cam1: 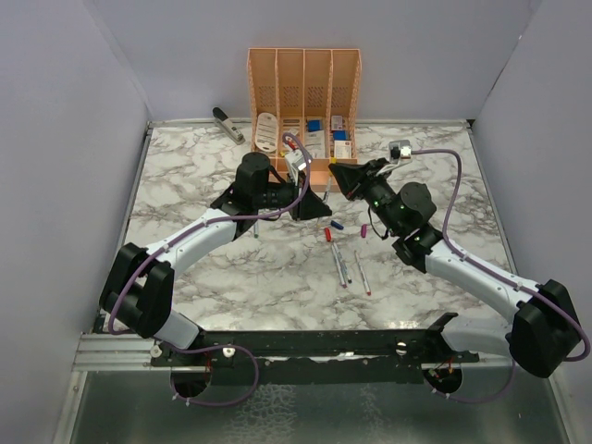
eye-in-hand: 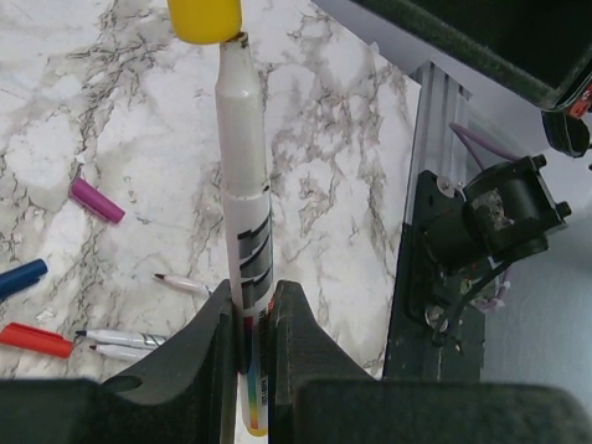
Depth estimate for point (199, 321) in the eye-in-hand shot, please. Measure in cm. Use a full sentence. Looking through the camera, point (199, 321) in the eye-in-hand shot is about 10.7 cm away.
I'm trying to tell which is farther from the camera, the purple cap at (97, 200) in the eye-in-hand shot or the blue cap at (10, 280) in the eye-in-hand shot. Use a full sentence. Given the purple cap at (97, 200) in the eye-in-hand shot and the blue cap at (10, 280) in the eye-in-hand shot, the farther one from the lens is the purple cap.
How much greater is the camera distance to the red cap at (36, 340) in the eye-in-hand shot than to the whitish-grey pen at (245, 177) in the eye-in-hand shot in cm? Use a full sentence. Subtracting the depth of the whitish-grey pen at (245, 177) in the eye-in-hand shot from that of the red cap at (36, 340) in the eye-in-hand shot gives 19.5 cm.
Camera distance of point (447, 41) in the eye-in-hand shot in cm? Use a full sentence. As far as I can tell, point (447, 41) in the eye-in-hand shot is 8.5 cm from the camera.
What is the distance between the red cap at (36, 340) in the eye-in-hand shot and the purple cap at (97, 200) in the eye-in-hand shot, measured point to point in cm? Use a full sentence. The estimated distance from the purple cap at (97, 200) in the eye-in-hand shot to the red cap at (36, 340) in the eye-in-hand shot is 10.6 cm.
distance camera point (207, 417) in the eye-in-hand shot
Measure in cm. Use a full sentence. Point (207, 417) in the eye-in-hand shot lies at roughly 7.5 cm from the camera.
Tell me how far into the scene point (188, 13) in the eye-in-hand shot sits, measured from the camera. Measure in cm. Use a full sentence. The distance from the camera to point (188, 13) in the eye-in-hand shot is 7.4 cm.
